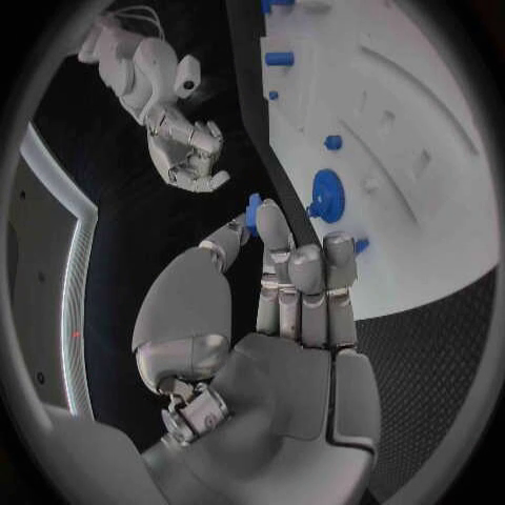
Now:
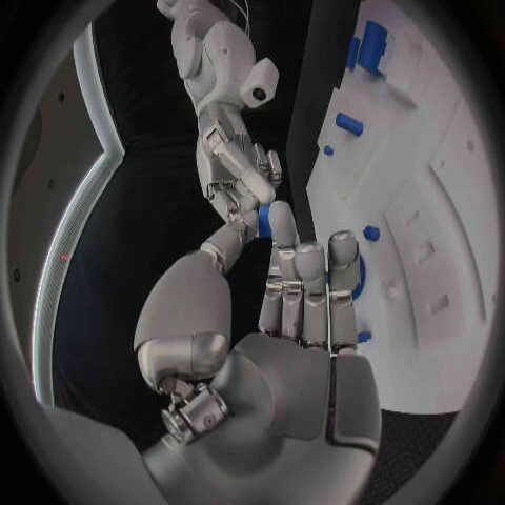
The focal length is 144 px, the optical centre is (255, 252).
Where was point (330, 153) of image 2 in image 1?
[276, 96]
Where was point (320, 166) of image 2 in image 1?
[272, 114]
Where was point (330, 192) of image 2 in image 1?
[289, 131]
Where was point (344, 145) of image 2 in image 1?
[284, 81]
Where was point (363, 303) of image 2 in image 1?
[349, 215]
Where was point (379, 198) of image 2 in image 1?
[329, 107]
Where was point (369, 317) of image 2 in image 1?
[360, 224]
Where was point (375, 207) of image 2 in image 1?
[328, 118]
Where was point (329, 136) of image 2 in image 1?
[269, 81]
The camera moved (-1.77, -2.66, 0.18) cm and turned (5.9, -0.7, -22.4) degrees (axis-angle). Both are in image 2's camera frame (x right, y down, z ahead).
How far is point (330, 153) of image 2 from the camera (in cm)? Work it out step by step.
In image 1: (276, 96)
Lens distortion: too large to triangulate
Estimated depth: about 20.2 cm
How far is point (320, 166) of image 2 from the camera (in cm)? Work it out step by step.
In image 1: (272, 114)
Lens distortion: too large to triangulate
Estimated depth: about 27.8 cm
